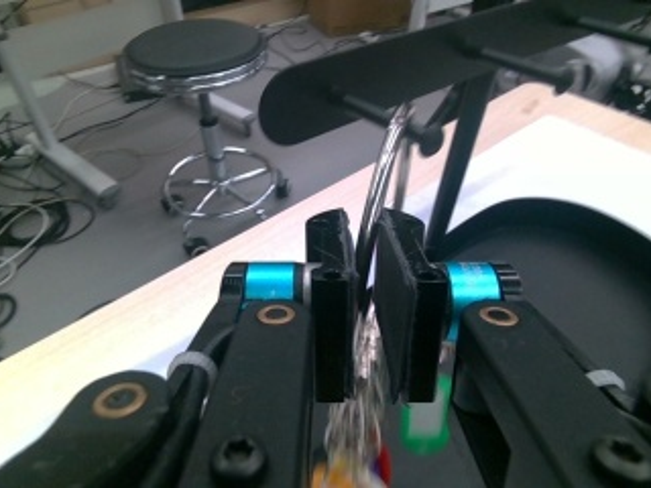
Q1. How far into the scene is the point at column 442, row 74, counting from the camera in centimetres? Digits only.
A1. 16.3

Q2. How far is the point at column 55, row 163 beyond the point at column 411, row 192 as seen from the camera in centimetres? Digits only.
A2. 101.7

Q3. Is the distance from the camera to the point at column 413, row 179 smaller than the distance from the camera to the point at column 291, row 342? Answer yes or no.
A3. no

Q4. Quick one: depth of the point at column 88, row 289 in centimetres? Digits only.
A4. 112.3

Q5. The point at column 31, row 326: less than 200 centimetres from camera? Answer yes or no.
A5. yes

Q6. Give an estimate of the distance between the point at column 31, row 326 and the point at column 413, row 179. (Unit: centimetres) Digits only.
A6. 103.7

